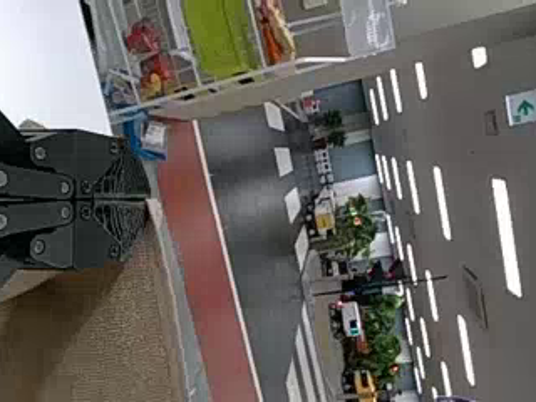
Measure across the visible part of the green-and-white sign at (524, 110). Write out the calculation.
Physical span ≈ 22.3 cm
Edges: (522, 93), (527, 123)
Apparent span = sqrt((527 - 522)^2 + (123 - 93)^2) = 30 px
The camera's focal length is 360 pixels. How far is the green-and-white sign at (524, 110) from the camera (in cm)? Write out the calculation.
Distance = focal length * physical span / apparent span = 360 * 22.3 / 30 = 267.6 cm
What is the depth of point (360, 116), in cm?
1154.9
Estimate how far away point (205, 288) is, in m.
2.696
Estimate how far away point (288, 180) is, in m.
7.697
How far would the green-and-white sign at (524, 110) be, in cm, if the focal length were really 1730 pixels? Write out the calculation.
Distance = focal length * physical span / apparent span = 1730 * 22.3 / 30 = 1286.0 cm
